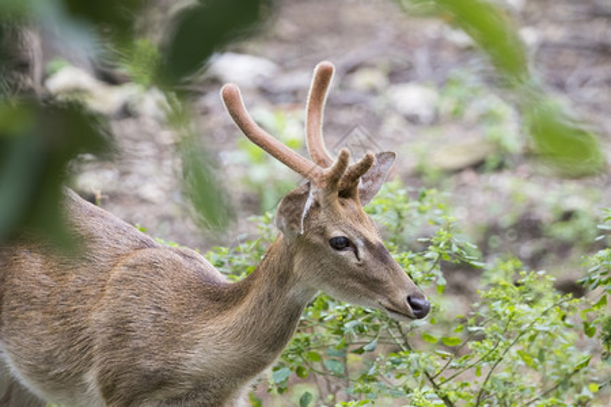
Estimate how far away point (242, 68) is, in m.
17.61
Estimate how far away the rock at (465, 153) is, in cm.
1747.3
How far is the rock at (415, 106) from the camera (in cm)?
1864.8
